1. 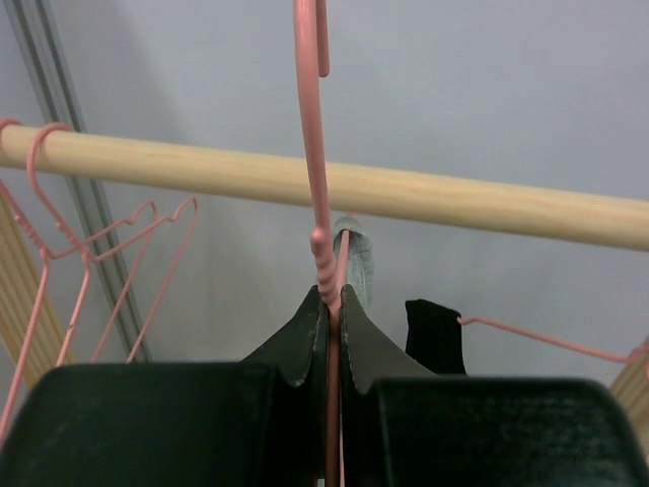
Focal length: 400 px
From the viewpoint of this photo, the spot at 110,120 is 51.2 centimetres away.
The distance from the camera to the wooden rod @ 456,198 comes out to 21.8 centimetres.
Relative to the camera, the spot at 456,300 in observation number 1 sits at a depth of 57.6 centimetres.
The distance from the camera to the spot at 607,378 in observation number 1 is 60.7 centimetres.
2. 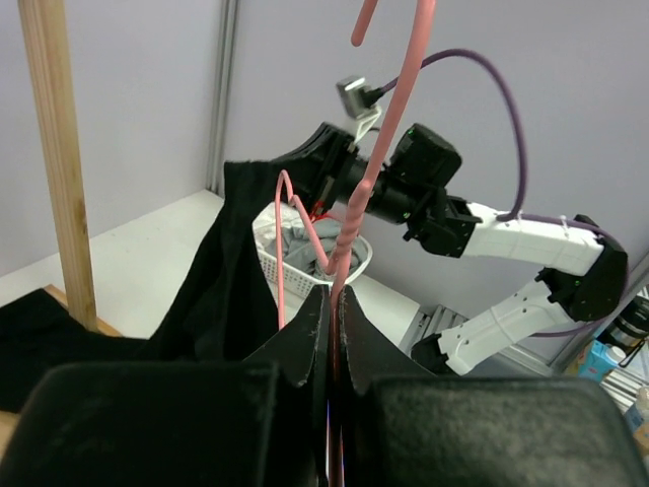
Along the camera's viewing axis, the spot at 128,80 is 78.6 centimetres out.
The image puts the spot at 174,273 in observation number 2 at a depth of 86.7 centimetres.
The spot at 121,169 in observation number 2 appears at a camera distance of 87.3 centimetres.
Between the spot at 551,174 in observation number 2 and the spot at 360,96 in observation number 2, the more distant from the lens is the spot at 551,174 in observation number 2.
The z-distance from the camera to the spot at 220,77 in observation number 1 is 45.9 centimetres.
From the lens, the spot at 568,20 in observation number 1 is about 37.2 centimetres away.
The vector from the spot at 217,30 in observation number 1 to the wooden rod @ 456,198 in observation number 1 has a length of 35.6 centimetres.
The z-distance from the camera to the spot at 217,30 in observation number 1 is 43.2 centimetres.
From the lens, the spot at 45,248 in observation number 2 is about 79.6 centimetres away.
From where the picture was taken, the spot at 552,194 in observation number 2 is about 77.9 centimetres away.
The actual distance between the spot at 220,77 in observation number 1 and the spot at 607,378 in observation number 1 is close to 70.4 centimetres.
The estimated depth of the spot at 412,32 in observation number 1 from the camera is 40.0 centimetres.
